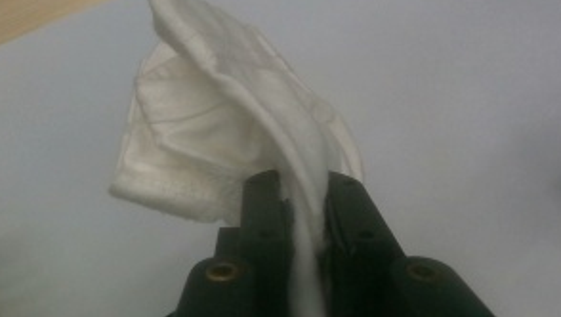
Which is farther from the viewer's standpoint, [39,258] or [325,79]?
[325,79]

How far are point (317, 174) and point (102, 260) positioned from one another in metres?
0.26

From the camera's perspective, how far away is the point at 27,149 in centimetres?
31.2

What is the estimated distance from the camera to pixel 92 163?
319 millimetres

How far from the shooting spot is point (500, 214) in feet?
1.25

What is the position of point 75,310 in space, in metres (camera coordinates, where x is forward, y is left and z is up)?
(0.284, 0.148, -0.109)

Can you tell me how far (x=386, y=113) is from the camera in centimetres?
38.8

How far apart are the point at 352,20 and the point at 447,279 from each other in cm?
37.8

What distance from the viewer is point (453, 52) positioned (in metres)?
0.43

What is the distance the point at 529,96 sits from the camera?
42.8 cm

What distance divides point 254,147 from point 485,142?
1.142 ft

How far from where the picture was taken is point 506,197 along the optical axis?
0.39 meters

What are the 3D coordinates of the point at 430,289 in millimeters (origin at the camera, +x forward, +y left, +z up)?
(66, -24, -21)

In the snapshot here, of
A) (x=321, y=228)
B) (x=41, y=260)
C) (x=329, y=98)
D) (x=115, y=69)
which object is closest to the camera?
(x=321, y=228)

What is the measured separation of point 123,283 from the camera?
0.971ft

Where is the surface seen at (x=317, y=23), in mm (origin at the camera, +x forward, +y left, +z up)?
(402, -35, 127)

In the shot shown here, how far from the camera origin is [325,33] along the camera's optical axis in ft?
1.32

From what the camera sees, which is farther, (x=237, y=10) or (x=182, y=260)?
(x=237, y=10)

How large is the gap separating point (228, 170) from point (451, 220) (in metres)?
0.30

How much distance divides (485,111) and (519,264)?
0.14 metres

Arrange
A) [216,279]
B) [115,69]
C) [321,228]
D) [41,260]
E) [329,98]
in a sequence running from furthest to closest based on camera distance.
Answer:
[329,98], [115,69], [41,260], [321,228], [216,279]

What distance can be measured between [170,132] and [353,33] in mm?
330
